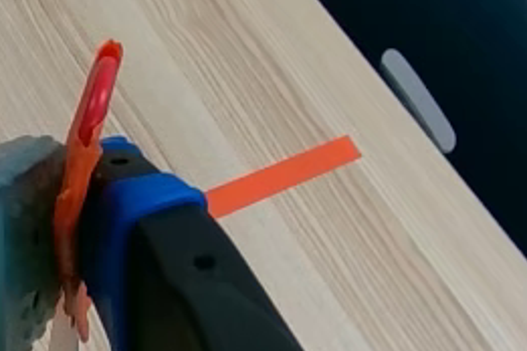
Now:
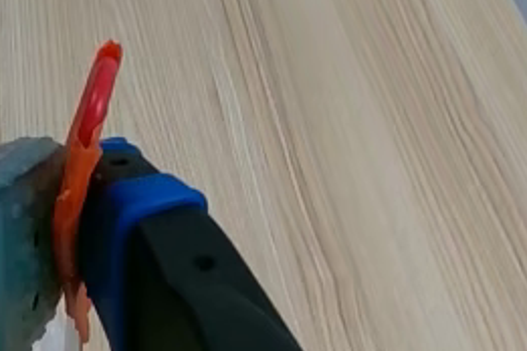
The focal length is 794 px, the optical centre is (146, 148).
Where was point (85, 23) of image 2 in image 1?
out of view
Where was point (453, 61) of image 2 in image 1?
out of view
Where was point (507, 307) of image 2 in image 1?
out of view
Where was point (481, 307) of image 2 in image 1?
out of view
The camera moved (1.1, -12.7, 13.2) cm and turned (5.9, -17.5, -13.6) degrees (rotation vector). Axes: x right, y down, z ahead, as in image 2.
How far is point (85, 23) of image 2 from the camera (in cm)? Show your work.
Same point in image 1: out of view, so can't triangulate
Depth ≈ 52.8 cm
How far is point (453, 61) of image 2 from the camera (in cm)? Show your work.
Same point in image 1: out of view, so can't triangulate
Depth ≈ 55.2 cm
